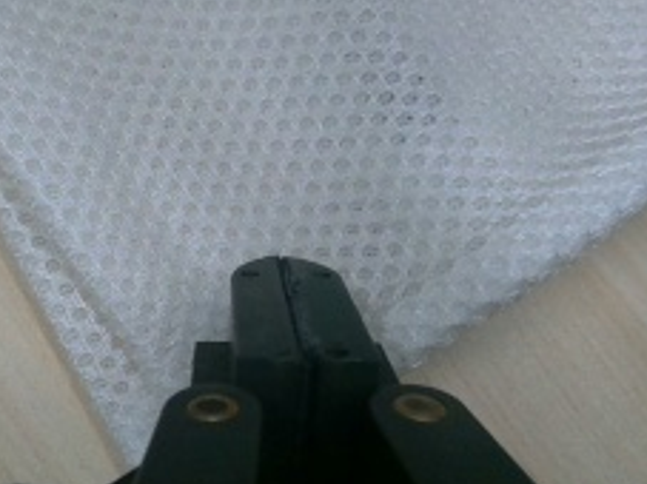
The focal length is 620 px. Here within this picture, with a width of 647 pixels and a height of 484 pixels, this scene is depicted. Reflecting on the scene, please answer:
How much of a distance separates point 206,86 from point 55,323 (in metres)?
0.048

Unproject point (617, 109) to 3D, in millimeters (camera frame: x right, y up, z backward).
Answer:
(48, 22, -114)

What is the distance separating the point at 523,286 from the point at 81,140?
3.02 inches

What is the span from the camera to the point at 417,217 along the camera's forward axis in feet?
0.340

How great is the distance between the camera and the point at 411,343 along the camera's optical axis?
9.8 centimetres

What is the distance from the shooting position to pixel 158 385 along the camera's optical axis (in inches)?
3.58

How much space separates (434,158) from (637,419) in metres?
0.064

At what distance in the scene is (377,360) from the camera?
0.243 feet

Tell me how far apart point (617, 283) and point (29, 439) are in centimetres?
11.5

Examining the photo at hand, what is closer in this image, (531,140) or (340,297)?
(340,297)

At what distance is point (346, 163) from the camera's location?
104 mm

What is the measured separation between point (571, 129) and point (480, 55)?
0.020 m

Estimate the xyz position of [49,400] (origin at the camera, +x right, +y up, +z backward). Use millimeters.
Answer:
(-50, -29, -105)

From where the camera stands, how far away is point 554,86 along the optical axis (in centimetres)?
11.4

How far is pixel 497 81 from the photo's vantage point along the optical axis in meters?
0.112

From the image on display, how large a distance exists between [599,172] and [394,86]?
3.6 centimetres

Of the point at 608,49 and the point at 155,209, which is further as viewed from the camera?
the point at 608,49

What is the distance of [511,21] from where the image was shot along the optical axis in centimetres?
11.7

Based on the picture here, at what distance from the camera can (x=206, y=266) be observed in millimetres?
97

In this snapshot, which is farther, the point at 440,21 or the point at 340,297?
the point at 440,21

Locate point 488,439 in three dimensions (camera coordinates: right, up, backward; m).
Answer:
(0.017, -0.020, -0.066)
